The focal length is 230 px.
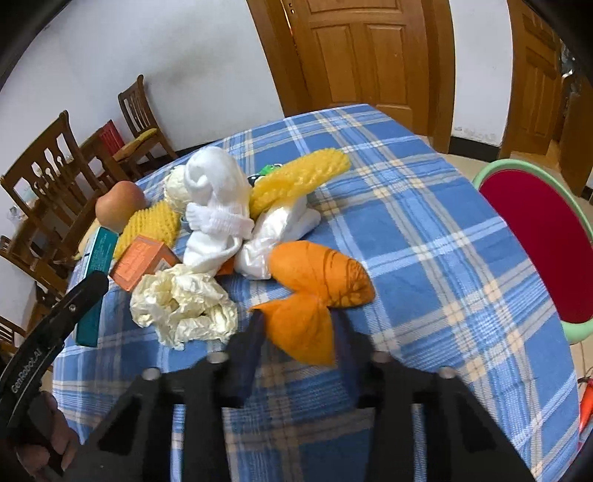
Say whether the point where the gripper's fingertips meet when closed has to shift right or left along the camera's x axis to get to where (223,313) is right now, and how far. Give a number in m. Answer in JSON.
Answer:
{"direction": "left", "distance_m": 0.044}

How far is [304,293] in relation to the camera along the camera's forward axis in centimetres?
12.1

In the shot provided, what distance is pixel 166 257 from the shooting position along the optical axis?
0.459 ft

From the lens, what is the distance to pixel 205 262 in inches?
4.91

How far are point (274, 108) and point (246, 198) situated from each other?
1336 millimetres

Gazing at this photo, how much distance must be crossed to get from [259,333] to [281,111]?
1404 mm

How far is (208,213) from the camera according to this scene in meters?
0.119

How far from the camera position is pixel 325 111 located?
0.316 meters

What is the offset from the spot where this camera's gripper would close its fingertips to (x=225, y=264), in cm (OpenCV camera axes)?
(-4.8, -3.2, 1.6)

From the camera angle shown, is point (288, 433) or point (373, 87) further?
point (373, 87)

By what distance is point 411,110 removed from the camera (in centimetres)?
105.5

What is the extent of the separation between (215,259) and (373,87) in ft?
4.814

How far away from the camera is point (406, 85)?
36.90 inches

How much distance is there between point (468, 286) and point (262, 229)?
140 millimetres

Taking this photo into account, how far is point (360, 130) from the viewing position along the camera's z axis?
0.832ft

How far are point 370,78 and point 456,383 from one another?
150.0 cm

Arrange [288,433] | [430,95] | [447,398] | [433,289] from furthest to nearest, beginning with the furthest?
[430,95] → [433,289] → [288,433] → [447,398]

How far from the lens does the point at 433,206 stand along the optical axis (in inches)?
6.22

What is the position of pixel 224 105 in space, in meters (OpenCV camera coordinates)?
(-0.475, -0.991, 1.184)

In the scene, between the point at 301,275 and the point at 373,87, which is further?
the point at 373,87

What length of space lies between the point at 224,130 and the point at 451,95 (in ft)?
4.731

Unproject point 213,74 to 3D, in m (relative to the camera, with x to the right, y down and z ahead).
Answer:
(-0.509, -1.119, 0.981)

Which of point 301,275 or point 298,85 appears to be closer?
point 301,275

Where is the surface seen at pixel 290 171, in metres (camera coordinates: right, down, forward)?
(-0.004, -0.049, 0.123)

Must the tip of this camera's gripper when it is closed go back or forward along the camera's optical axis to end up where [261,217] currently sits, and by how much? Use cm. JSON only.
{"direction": "forward", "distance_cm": 1.9}

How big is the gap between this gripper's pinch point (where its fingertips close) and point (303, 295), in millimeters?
19

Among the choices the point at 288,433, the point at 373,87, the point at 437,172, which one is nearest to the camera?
the point at 288,433
